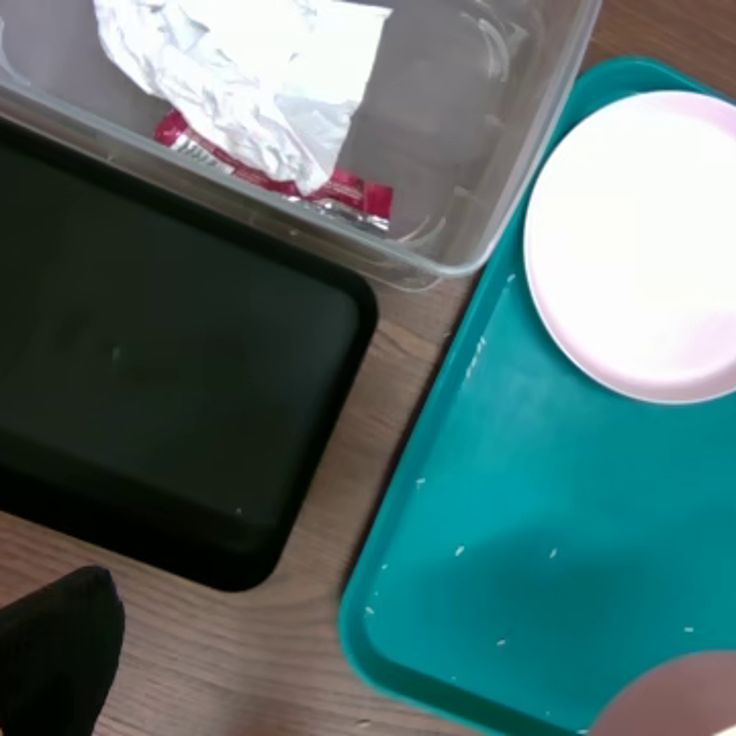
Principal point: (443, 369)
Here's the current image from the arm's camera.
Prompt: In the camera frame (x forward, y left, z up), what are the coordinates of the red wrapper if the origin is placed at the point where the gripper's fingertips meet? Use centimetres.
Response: (25.6, 4.7, 12.5)

